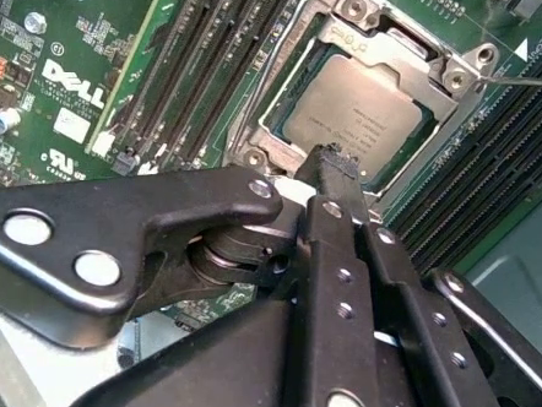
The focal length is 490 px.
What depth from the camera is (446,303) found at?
0.335 ft

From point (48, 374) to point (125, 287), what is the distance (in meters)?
0.015

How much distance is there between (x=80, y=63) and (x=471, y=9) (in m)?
0.149

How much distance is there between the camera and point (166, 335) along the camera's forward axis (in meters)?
0.249

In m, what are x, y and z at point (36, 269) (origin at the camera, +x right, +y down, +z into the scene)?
(-0.032, 0.009, 0.067)

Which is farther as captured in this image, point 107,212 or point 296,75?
point 296,75

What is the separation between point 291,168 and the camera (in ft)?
0.653

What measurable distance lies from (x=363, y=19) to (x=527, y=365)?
0.411 ft

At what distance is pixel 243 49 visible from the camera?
0.181 metres

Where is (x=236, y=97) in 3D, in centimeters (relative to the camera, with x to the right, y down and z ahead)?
(-1.4, -4.2, 19.2)

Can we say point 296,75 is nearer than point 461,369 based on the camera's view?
No

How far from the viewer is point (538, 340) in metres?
0.171

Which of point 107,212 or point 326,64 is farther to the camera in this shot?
point 326,64

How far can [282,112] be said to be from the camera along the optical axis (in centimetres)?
19.3

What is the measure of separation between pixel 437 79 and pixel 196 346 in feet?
0.484

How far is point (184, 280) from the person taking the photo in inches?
4.38

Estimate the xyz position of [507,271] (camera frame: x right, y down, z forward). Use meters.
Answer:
(0.102, 0.029, 0.205)

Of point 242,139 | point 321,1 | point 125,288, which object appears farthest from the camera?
point 242,139

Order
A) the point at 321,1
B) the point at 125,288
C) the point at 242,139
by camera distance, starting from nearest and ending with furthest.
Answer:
1. the point at 125,288
2. the point at 321,1
3. the point at 242,139

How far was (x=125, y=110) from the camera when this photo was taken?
19.2cm

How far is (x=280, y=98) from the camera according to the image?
0.622 ft

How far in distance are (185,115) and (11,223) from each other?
129 millimetres

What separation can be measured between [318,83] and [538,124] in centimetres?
8.9
